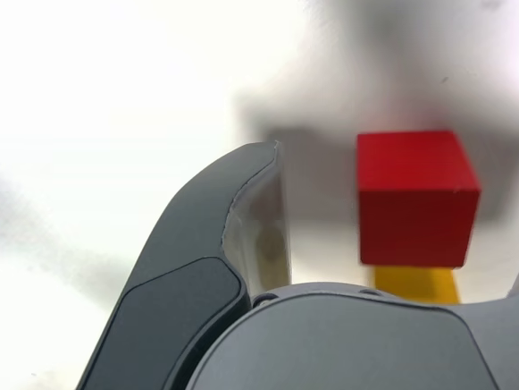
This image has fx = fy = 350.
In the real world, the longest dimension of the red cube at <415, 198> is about 5.4 centimetres.
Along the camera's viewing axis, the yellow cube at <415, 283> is 17.4 centimetres out.
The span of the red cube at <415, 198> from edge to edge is 3.9 centimetres.
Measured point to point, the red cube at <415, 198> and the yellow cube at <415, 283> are 7.7 centimetres apart.
